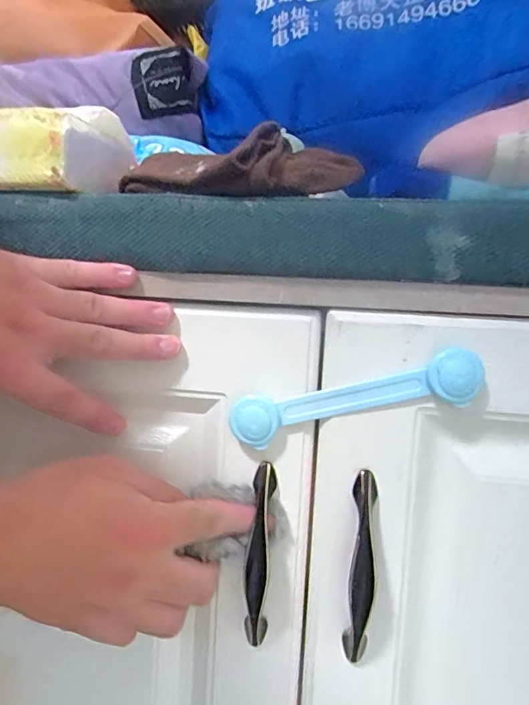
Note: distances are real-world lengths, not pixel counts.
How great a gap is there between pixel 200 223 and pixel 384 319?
0.133m

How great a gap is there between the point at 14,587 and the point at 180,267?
20.4 cm

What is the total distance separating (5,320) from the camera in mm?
264

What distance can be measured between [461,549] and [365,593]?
70mm

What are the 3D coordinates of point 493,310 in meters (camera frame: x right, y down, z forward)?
(0.142, -0.026, 0.285)

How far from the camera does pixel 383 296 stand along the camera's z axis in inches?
11.47

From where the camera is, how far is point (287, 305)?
30.3 cm

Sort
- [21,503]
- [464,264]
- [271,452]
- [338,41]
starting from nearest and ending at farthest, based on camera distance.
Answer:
[21,503] → [464,264] → [271,452] → [338,41]

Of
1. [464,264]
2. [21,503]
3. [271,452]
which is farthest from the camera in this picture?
[271,452]

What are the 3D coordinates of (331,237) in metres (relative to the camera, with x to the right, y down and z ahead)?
(0.042, -0.072, 0.285)

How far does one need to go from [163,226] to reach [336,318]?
128mm

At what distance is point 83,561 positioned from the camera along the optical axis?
245 mm

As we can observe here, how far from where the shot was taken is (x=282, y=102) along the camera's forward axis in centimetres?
47.2

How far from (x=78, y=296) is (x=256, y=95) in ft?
1.051

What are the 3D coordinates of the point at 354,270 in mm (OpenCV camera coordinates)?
(56, -52, 288)

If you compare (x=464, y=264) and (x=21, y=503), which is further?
(x=464, y=264)

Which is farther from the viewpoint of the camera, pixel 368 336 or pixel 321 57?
pixel 321 57

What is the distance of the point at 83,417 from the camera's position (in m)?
0.300

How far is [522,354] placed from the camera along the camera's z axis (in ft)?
0.936

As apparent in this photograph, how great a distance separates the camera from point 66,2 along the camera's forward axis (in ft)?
1.843

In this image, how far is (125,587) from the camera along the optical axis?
0.260 metres

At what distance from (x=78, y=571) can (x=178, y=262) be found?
0.626 feet

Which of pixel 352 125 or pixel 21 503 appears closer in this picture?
pixel 21 503
